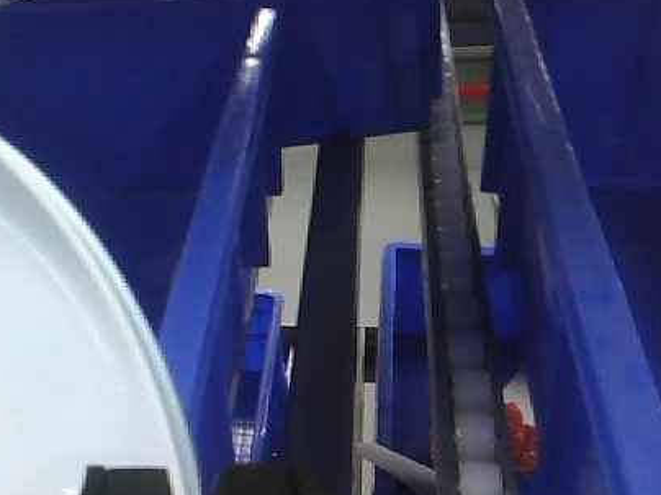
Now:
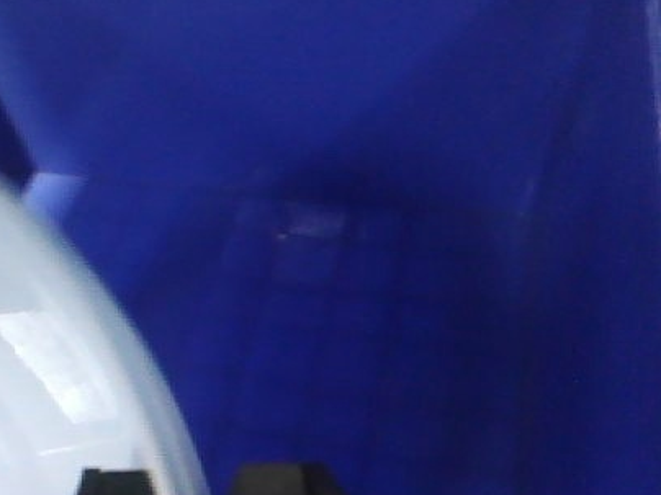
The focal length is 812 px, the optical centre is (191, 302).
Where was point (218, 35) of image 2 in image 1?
[64, 74]
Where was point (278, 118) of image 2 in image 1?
[108, 125]
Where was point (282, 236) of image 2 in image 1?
[121, 206]
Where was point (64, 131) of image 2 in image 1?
out of view
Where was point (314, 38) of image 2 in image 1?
[120, 71]
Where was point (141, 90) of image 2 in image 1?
[22, 115]
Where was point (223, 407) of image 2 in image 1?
hidden
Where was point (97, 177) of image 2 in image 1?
out of view
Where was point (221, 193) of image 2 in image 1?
[81, 183]
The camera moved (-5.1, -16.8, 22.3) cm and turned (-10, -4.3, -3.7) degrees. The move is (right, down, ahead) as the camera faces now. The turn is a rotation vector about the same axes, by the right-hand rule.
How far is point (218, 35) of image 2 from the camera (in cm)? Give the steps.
Same point in image 1: (64, 74)
Lens distortion: small
Corrected for the turn = (64, 74) rotated by (10, 4.3, 3.7) degrees = (140, -92)
Parallax in y = -92 − 35 = -127 px
Pixels from centre = -92 − 302 = -394 px
Depth = (focal length × move down − pixels from centre × move ahead) / parallax = (812 × (-16.8) − (-394) × 22.3) / (-127) = (-13641.6 − (-8786.2)) / (-127) = -4855.4 / (-127) = 38.2 cm
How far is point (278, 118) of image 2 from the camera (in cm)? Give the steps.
Same point in image 1: (108, 125)
Lens distortion: small
Corrected for the turn = (108, 125) rotated by (10, 4.3, 3.7) degrees = (183, -33)
Parallax in y = -33 − 118 = -151 px
Pixels from centre = -33 − 302 = -335 px
Depth = (focal length × move down − pixels from centre × move ahead) / parallax = (812 × (-16.8) − (-335) × 22.3) / (-151) = (-13641.6 − (-7470.5)) / (-151) = -6171.1 / (-151) = 40.9 cm
